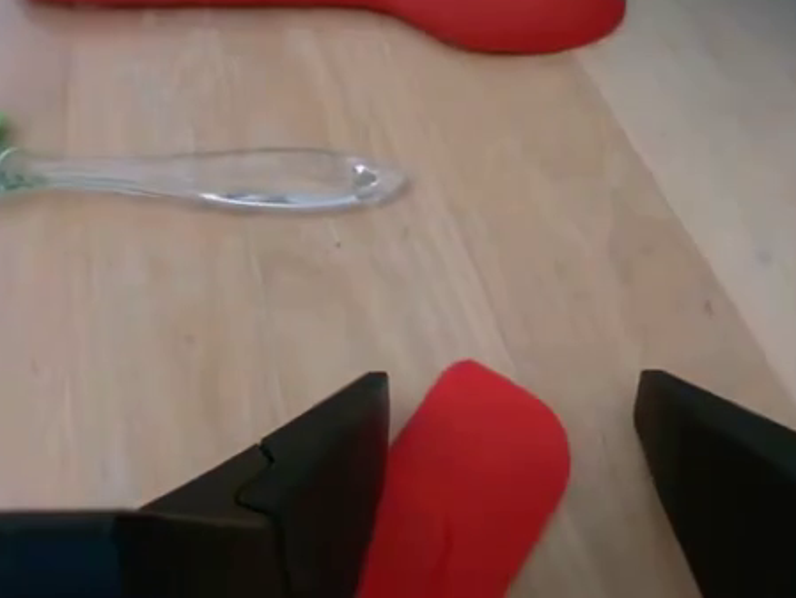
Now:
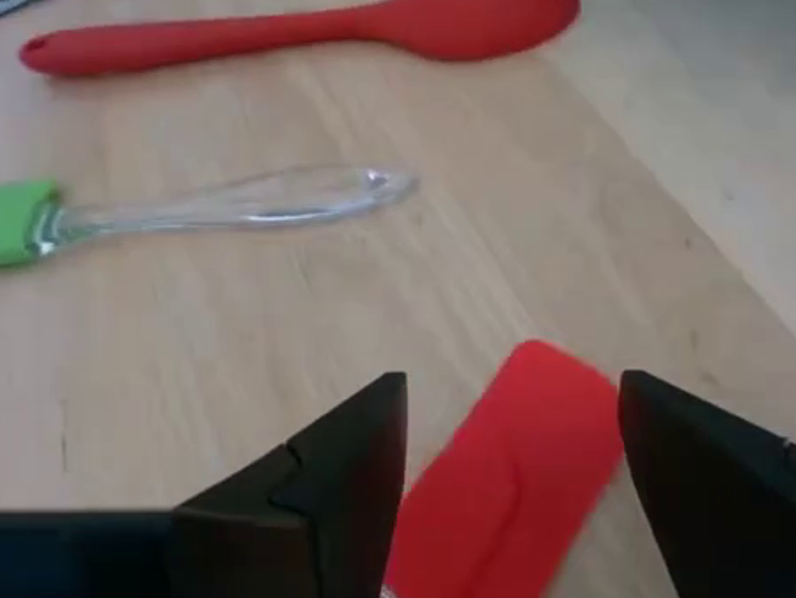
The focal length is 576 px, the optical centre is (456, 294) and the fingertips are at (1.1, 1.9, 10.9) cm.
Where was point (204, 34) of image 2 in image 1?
out of view
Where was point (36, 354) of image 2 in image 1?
out of view
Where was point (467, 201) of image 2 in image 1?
[462, 215]
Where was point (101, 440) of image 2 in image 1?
out of view
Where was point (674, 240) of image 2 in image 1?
[693, 302]
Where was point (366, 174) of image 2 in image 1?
[353, 167]
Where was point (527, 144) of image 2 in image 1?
[541, 160]
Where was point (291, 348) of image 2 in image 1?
[230, 358]
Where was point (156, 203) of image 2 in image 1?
[114, 162]
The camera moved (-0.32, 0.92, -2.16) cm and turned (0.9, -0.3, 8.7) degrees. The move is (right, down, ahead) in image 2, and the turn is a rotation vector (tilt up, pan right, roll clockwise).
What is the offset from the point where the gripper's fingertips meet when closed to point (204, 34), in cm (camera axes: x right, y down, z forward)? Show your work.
Same point in image 1: out of view, so can't triangulate
Depth ≈ 20.0 cm
Right of the camera ≈ -8.9 cm
Down from the camera ≈ -9.1 cm
Offset = (right, down, depth) - fingertips = (-8.9, -9.1, 20.0) - (1.1, 1.9, 10.9) = (-10.0, -11.0, 9.1) cm
Between the fingers? no
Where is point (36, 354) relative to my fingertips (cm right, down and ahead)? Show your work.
Same point in image 1: out of view, so can't triangulate
Depth ≈ 15.8 cm
Right of the camera ≈ -11.7 cm
Down from the camera ≈ 1.7 cm
Offset = (right, down, depth) - fingertips = (-11.7, 1.7, 15.8) - (1.1, 1.9, 10.9) = (-12.8, -0.2, 4.9) cm
Between the fingers? no
